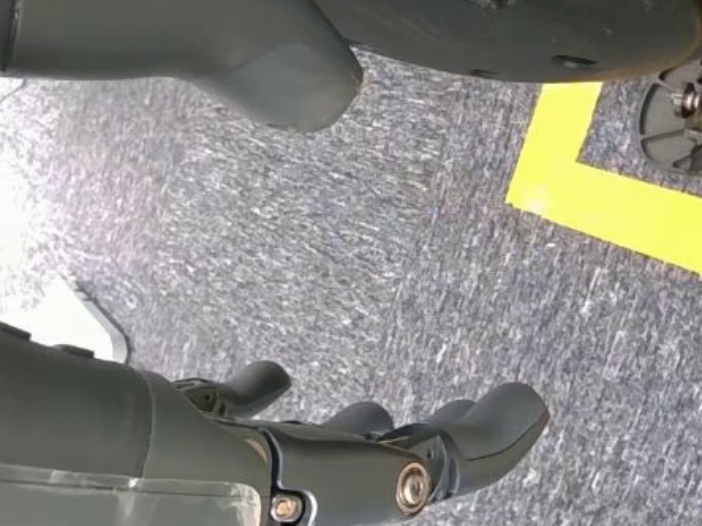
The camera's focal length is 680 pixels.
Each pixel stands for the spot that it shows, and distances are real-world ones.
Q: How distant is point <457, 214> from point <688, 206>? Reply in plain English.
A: Between point <688, 206> and point <457, 214>, the distance is 23.4 cm.
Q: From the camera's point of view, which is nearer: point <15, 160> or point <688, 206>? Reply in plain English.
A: Of the two, point <15, 160> and point <688, 206>, the one nearest the camera is point <688, 206>.
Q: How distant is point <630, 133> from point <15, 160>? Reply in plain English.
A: Going straight from point <15, 160> to point <630, 133> covers 137.4 cm.
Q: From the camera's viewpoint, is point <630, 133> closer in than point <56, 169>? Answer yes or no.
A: Yes.
